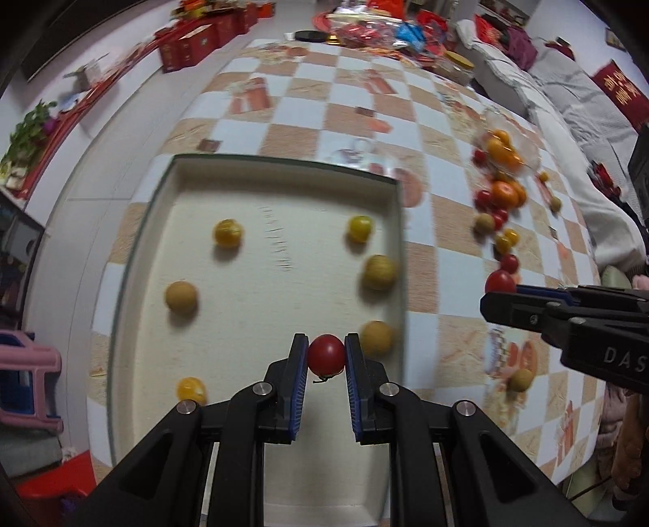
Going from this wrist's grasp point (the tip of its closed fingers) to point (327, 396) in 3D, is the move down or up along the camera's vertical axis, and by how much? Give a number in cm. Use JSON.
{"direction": "down", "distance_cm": 5.4}

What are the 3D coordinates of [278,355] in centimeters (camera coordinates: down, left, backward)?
(5.8, 3.5, -17.4)

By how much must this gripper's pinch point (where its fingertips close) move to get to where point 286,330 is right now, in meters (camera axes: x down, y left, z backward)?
(0.005, 0.030, -0.050)

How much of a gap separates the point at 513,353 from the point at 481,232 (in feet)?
0.450

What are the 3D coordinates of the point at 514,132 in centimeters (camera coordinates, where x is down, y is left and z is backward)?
(-24.8, -32.3, -28.5)

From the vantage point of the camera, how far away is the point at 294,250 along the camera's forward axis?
200 millimetres

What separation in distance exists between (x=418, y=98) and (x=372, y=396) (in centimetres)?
43.5

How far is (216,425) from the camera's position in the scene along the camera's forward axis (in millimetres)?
65

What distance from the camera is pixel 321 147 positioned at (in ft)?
0.810

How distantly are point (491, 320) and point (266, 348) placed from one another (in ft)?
0.494

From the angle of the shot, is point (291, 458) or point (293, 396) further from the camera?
point (291, 458)

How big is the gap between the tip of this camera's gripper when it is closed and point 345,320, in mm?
61

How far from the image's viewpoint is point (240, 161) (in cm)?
19.1

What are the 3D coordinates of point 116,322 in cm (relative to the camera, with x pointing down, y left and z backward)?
(3.4, 15.4, -13.3)

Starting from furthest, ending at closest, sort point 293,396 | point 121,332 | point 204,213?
point 204,213 → point 121,332 → point 293,396

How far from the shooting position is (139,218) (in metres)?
0.188

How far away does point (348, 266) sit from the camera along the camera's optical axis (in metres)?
0.204

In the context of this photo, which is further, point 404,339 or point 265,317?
point 265,317

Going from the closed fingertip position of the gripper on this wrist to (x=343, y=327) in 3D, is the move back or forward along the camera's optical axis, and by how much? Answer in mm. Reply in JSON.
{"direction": "forward", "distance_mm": 58}

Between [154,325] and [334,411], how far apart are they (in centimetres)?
15.8

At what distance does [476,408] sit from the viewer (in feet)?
0.203

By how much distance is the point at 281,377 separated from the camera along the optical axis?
89 mm

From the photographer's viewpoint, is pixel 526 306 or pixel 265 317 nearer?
pixel 526 306

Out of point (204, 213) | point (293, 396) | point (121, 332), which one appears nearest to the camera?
point (293, 396)

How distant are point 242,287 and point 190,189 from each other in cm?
11.5

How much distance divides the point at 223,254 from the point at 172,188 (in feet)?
0.287

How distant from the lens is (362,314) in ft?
0.637
